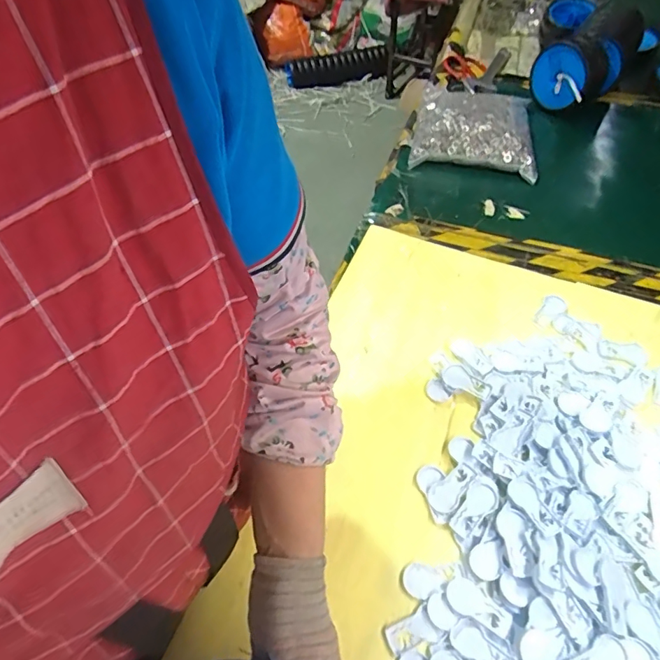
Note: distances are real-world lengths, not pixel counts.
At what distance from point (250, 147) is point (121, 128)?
9.1 centimetres

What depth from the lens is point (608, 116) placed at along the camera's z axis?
43.27 inches

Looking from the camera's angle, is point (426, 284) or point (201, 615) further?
point (426, 284)

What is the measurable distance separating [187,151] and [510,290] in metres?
0.637

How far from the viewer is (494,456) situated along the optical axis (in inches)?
22.26

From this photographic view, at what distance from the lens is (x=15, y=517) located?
220mm

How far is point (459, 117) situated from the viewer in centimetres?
92.7

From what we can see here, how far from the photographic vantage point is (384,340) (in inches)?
27.00

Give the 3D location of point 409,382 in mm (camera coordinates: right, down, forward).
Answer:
(105, 70, 644)

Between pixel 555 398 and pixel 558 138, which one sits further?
pixel 558 138

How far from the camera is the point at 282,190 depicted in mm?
319

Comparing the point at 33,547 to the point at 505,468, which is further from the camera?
the point at 505,468

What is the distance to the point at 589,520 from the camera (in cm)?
51.9

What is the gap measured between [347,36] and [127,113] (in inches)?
109.88

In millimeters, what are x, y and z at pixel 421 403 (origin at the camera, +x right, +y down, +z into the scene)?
(118, 94, 628)

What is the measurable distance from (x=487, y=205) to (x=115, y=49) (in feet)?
2.511

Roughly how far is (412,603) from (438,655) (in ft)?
0.160

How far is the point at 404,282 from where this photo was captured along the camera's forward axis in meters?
0.761

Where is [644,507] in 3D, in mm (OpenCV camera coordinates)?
(350, 197, 540)

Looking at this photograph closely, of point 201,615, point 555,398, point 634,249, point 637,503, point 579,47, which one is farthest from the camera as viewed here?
point 634,249

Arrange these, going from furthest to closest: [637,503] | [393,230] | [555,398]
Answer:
[393,230] → [555,398] → [637,503]

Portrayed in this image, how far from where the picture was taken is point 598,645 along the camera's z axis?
17.62 inches

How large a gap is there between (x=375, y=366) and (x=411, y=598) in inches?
10.98
